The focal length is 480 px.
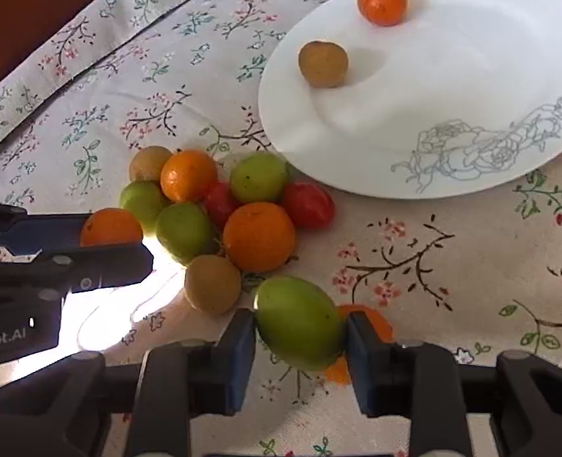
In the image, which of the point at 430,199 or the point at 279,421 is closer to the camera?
the point at 279,421

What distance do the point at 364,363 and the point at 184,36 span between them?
13.93 inches

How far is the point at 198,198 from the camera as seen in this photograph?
0.843 ft

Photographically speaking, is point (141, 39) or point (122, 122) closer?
point (122, 122)

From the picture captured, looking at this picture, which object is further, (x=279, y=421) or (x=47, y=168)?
(x=47, y=168)

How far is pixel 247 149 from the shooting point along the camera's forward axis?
0.28 meters

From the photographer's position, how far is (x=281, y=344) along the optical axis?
0.462ft

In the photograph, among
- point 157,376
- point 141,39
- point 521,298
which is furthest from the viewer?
point 141,39

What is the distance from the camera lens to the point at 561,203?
0.665 feet

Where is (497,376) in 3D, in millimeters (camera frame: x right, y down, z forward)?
(41, 29, 85)

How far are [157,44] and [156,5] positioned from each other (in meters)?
0.06

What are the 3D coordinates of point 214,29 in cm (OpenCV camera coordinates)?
(-5.4, -16.0, 37.1)

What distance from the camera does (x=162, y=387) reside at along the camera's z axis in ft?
0.26

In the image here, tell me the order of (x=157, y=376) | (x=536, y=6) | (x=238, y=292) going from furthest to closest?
(x=536, y=6), (x=238, y=292), (x=157, y=376)

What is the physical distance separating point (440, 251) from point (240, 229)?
90mm

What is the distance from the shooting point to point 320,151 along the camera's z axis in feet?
0.82

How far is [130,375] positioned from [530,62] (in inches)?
10.05

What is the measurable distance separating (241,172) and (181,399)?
17.4 centimetres

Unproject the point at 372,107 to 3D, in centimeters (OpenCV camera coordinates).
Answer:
(5.1, -6.7, 26.4)

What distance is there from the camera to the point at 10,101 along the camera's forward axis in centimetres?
38.2

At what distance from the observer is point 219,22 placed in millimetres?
382

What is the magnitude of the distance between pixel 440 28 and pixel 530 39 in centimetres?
6.0

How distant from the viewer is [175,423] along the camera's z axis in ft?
0.23
